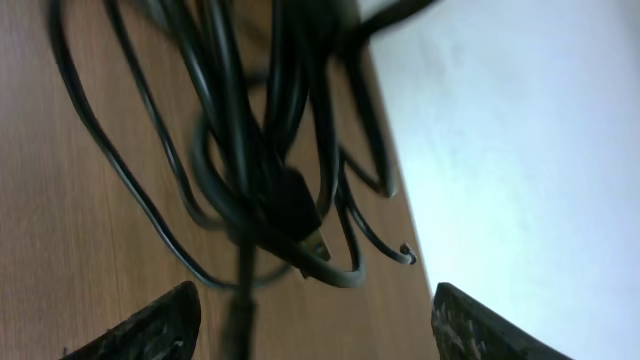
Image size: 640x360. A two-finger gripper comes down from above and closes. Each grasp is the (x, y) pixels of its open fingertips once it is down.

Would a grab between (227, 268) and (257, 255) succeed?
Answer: No

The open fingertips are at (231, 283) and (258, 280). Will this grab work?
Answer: Yes

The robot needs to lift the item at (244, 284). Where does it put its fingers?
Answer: [[228, 281], [260, 277]]

